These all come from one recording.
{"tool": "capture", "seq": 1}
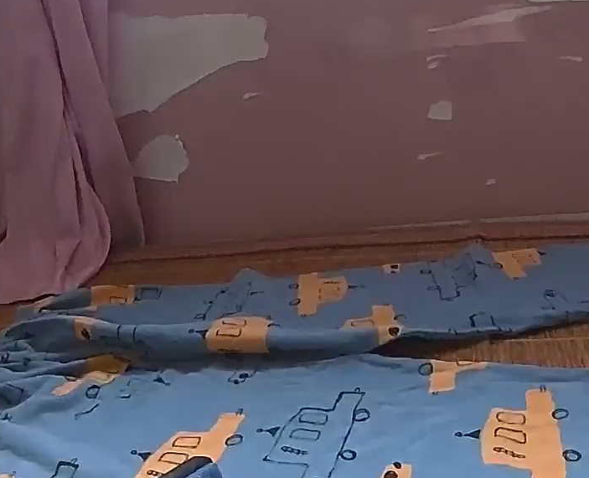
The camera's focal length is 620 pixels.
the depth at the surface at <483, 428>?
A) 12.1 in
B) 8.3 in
A) 12.1 in
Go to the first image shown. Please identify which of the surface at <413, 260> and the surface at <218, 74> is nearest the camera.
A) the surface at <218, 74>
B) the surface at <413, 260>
B) the surface at <413, 260>
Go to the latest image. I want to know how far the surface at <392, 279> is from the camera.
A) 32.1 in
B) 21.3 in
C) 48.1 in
B) 21.3 in
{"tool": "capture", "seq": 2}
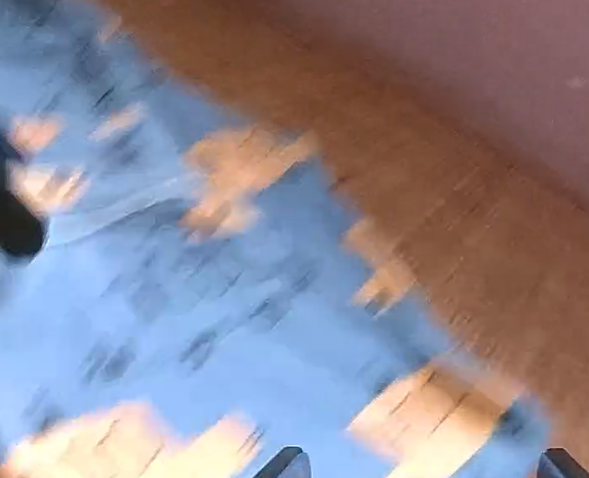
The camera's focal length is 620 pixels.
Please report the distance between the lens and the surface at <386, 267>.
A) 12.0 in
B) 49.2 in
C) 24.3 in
A) 12.0 in
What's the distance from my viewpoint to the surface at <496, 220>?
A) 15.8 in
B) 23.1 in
A) 15.8 in
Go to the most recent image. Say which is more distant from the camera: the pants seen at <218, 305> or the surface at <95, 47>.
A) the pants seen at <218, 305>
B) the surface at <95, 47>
B) the surface at <95, 47>
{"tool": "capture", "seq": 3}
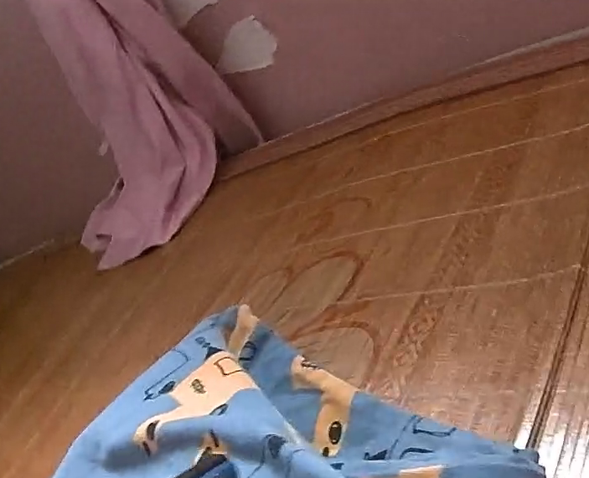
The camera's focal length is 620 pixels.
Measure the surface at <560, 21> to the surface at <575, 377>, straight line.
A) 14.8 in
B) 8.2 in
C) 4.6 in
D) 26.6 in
A) 14.8 in
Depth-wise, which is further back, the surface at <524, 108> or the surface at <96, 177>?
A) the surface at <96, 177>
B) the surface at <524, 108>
A) the surface at <96, 177>
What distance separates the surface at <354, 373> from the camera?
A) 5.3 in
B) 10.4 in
B) 10.4 in
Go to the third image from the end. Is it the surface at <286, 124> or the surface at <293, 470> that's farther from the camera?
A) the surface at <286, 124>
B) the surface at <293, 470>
A) the surface at <286, 124>
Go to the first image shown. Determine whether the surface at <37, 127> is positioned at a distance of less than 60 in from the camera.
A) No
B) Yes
B) Yes
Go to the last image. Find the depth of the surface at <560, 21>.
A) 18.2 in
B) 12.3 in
A) 18.2 in
